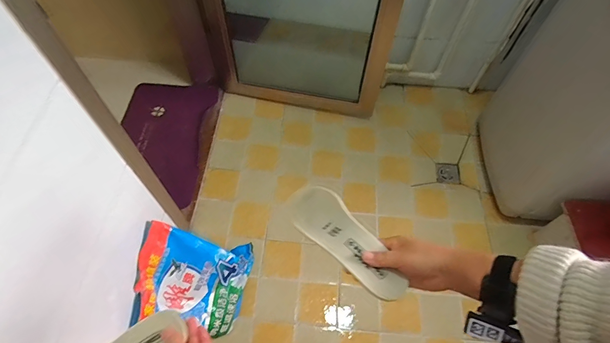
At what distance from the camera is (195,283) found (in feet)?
4.056

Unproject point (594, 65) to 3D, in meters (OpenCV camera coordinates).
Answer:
(0.860, -0.314, 1.060)

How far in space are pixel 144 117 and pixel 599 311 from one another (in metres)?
1.981

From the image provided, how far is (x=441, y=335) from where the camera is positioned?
4.224 ft

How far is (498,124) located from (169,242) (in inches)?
59.60

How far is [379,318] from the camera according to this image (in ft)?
4.418

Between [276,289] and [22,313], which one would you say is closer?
[22,313]

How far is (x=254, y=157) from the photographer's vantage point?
65.68 inches

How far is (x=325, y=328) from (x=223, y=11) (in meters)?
1.327

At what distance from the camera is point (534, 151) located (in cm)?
144.0

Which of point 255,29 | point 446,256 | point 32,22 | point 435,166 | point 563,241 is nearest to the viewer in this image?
point 446,256

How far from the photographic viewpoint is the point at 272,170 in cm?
167.6

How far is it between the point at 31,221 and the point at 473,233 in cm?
158.4

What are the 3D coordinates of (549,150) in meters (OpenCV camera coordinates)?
(0.943, -0.081, 1.377)

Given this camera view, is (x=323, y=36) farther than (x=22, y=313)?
Yes

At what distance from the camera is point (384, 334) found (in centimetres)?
134.6

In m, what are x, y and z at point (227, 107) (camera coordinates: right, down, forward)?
(-0.411, -0.339, 1.883)

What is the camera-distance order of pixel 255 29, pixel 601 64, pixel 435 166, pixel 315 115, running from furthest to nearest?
pixel 315 115
pixel 435 166
pixel 255 29
pixel 601 64

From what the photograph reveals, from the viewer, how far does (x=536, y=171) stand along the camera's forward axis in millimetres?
1457

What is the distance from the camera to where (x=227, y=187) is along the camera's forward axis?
5.472 ft

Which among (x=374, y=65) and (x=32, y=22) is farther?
(x=374, y=65)

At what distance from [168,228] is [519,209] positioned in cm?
144.2

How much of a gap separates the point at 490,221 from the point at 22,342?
1.651 metres
